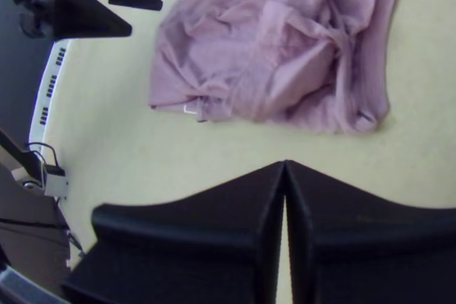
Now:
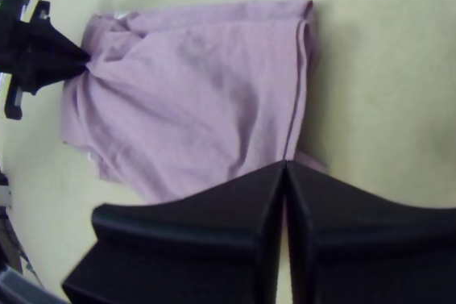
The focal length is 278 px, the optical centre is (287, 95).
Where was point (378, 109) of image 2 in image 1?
[444, 24]
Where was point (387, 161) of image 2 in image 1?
out of view
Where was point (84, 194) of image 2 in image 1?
[174, 150]
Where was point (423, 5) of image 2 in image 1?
out of view
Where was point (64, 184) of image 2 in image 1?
[146, 149]
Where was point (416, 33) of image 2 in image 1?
out of view
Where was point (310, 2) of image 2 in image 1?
out of view
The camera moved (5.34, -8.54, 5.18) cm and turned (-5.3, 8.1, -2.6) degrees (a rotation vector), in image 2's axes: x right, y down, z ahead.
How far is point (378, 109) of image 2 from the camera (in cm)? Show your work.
In image 1: (444, 24)
Lens distortion: too large to triangulate
Depth by eye ~ 17.0 cm
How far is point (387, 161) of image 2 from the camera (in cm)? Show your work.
In image 1: out of view, so can't triangulate
Depth by eye ~ 16.1 cm
